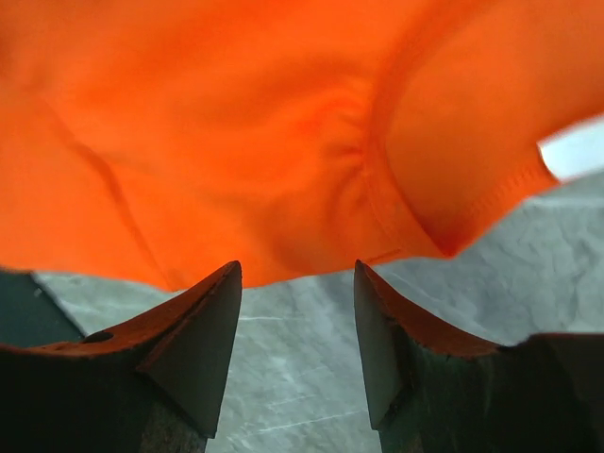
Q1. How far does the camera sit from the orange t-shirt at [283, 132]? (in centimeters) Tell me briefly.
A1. About 15.0 centimeters.

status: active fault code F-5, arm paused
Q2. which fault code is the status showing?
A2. the status shows fault code F-5.

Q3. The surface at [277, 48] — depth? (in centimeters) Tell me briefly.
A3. Approximately 13.6 centimeters.

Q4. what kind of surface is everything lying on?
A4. a grey, marble-like surface

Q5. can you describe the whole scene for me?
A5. a bright orange piece of cloth, which looks like a garment with seams, is spread over a grey marbled surface. two dark gripper fingers reach in from the bottom of the view, and a bit of something white shows at the right edge.

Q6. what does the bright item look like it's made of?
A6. soft fabric

